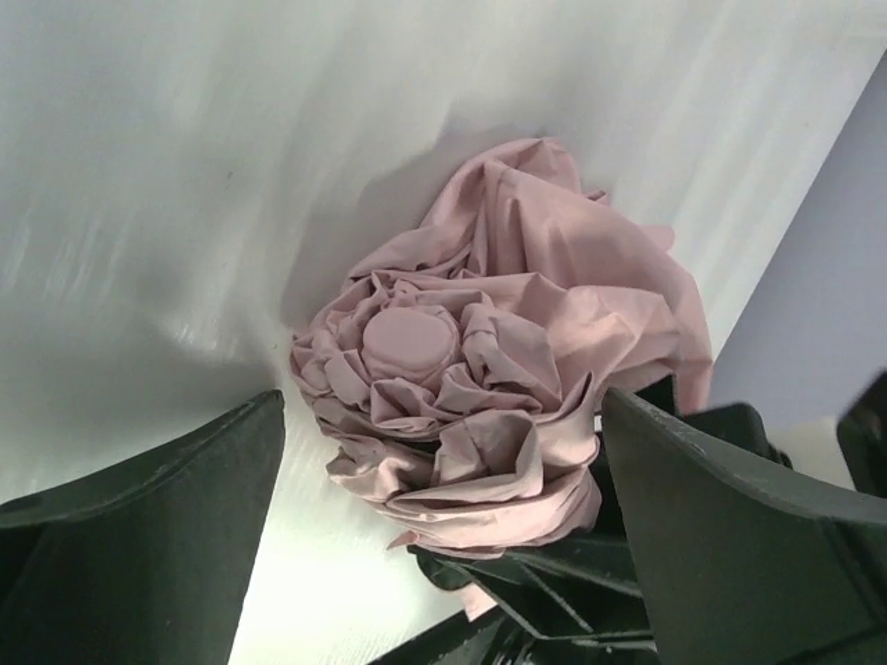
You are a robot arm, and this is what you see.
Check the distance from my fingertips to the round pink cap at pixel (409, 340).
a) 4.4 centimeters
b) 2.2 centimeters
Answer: b
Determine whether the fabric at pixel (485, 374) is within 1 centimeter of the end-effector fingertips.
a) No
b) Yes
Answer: a
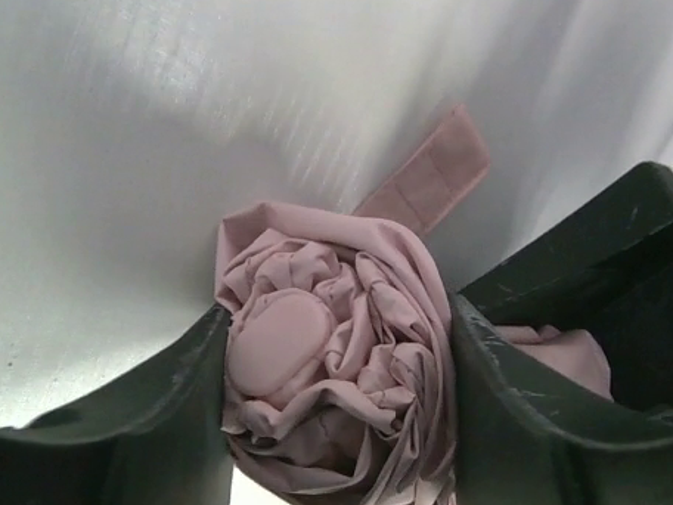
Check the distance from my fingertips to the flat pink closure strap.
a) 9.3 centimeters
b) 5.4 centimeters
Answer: b
